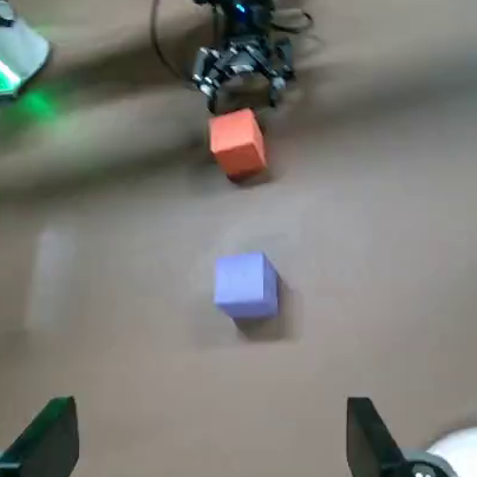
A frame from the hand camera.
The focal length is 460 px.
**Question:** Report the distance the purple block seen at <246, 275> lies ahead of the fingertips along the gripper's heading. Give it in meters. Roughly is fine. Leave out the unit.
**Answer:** 0.37

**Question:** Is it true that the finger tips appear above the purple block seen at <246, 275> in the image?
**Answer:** No.

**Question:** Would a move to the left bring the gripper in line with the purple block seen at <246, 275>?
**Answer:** No.

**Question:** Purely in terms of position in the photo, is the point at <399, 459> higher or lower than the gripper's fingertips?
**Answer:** Lower.

